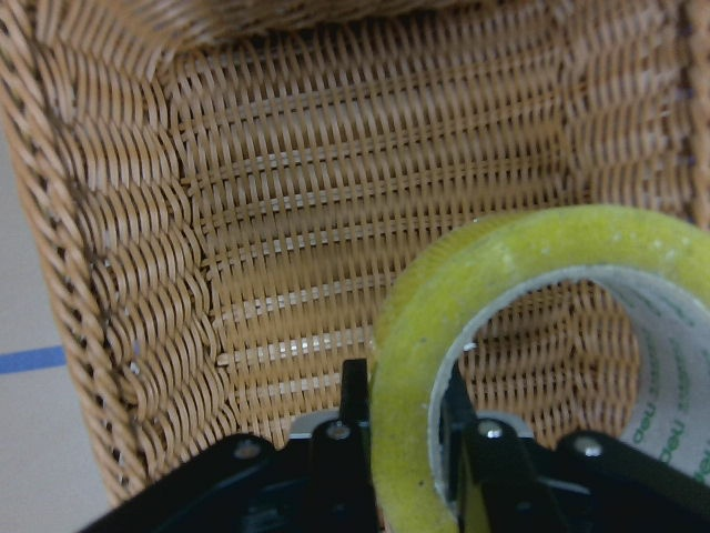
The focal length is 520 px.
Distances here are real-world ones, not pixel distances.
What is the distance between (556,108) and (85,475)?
0.944ft

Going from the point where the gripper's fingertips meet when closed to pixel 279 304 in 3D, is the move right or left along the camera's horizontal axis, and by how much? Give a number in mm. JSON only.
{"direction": "left", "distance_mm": 51}

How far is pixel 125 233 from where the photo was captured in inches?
7.83

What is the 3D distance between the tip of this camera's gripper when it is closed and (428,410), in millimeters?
36

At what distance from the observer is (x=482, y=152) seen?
0.771ft

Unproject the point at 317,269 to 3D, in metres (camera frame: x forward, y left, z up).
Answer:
(0.239, 0.021, -0.002)

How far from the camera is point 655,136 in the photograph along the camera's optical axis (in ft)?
0.672

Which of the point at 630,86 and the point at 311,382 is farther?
the point at 311,382

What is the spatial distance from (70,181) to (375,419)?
0.448 ft

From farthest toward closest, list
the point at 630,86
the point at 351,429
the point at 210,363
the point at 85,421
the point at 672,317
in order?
the point at 210,363 → the point at 630,86 → the point at 85,421 → the point at 672,317 → the point at 351,429

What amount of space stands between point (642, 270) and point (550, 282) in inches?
0.92

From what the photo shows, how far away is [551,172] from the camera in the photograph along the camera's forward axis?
238 millimetres

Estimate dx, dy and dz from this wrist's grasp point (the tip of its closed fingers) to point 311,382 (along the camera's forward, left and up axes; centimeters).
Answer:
(8.9, 3.7, -1.8)

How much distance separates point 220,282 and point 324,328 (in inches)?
2.06

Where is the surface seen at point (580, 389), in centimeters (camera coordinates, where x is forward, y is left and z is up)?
(25.0, -10.4, -6.0)

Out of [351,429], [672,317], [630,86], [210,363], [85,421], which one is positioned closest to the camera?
[351,429]

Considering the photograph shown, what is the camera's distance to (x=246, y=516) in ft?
0.335

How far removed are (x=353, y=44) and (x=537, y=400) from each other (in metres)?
0.185

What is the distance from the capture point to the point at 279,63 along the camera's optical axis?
0.224 metres

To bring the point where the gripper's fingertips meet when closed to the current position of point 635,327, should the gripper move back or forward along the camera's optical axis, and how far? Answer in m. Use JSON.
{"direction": "forward", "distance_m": 0.020}

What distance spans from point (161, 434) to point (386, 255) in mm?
120

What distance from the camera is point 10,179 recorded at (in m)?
0.226

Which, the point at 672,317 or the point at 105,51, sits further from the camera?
the point at 105,51

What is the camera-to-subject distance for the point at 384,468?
124 mm

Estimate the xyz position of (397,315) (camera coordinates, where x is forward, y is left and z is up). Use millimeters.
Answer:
(123, -8, -12)

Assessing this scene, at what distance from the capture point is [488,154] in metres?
0.234

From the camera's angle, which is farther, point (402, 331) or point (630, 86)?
point (630, 86)
